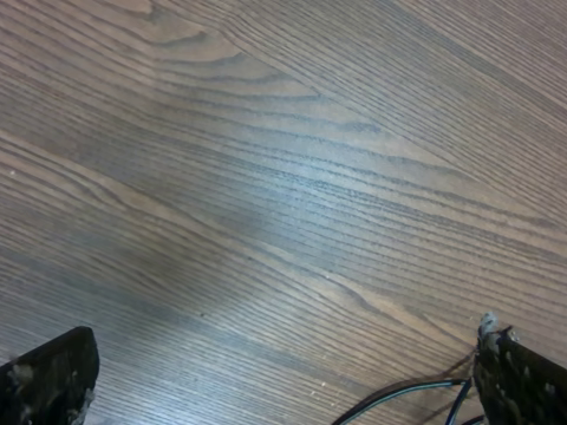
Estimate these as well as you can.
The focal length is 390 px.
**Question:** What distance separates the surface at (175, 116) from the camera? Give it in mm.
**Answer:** 272mm.

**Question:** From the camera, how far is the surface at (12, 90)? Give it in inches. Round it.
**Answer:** 10in.

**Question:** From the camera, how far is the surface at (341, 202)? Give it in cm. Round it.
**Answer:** 30cm.

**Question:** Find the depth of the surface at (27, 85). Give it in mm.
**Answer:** 255mm.

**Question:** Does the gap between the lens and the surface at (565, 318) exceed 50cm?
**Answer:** No.

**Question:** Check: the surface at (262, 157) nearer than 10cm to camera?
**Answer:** No.

